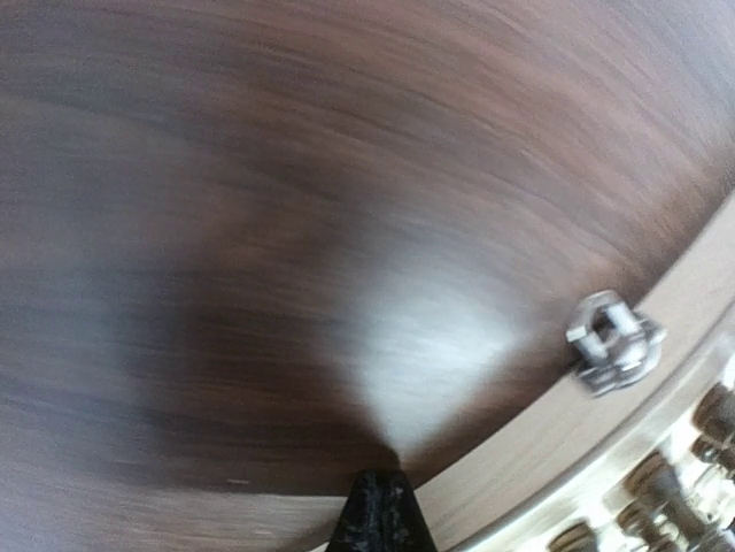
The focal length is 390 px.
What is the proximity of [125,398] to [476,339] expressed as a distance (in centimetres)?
7.5

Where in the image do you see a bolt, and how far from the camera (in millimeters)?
(614, 338), 88 millimeters

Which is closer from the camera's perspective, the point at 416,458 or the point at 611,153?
the point at 611,153

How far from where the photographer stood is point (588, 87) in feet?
0.20

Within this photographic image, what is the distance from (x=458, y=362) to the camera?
0.268ft

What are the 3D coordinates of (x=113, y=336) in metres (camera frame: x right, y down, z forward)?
(-0.049, 0.009, 0.059)

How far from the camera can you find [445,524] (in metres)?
0.09

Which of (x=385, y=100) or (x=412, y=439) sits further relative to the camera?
(x=412, y=439)

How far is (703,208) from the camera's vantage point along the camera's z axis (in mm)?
85

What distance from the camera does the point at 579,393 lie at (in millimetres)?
93

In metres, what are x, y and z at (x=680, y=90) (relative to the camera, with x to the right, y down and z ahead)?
(0.074, -0.048, 0.067)

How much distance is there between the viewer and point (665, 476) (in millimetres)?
110

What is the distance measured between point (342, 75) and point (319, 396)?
0.195 feet

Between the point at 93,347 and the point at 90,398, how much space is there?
1.4 centimetres

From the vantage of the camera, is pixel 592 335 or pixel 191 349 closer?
pixel 191 349

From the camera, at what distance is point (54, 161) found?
0.04 meters

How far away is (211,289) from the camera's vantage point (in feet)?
0.20

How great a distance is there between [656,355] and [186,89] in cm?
12.1
